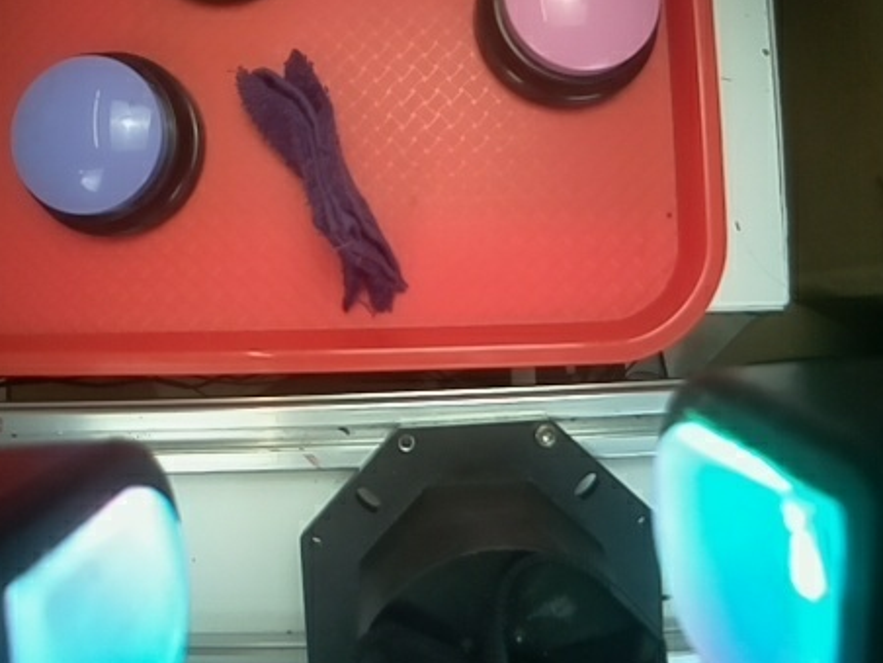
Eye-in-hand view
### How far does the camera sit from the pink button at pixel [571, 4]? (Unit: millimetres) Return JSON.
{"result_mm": 269}

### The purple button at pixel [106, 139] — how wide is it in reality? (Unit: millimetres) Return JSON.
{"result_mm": 68}

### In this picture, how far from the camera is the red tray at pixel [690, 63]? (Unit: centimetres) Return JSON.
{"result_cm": 29.1}

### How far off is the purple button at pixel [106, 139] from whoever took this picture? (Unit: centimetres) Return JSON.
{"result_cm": 26.3}

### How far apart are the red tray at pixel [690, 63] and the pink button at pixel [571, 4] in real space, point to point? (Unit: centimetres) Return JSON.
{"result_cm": 6.7}

